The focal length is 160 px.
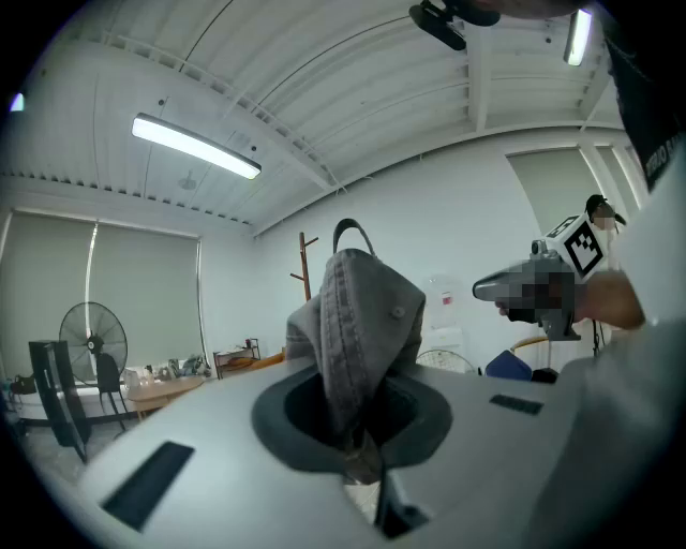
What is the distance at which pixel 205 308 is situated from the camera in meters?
1.98

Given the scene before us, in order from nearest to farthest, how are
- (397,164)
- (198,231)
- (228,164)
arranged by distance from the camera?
(228,164) → (397,164) → (198,231)

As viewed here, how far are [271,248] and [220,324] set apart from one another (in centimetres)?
155.1

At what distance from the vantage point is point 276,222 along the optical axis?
101.49 inches

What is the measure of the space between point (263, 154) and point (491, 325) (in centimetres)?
288.0

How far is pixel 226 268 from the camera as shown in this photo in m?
2.40

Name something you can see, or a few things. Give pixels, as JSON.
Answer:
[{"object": "cap", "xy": [358, 317]}]

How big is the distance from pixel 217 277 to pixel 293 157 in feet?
7.11

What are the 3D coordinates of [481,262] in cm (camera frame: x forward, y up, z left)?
(126.7, 11.3, -129.8)

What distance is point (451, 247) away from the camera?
142.4 centimetres

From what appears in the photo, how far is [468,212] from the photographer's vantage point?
134.3 cm

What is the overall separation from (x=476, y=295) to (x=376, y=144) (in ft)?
6.66

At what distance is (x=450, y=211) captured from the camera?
1.44 m

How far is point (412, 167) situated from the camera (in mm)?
1660

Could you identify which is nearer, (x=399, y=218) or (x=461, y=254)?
(x=461, y=254)

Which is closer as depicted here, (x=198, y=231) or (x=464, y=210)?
(x=464, y=210)

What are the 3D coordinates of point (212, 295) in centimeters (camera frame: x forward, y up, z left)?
(212.1, -33.7, 208.2)

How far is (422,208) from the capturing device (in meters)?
1.59
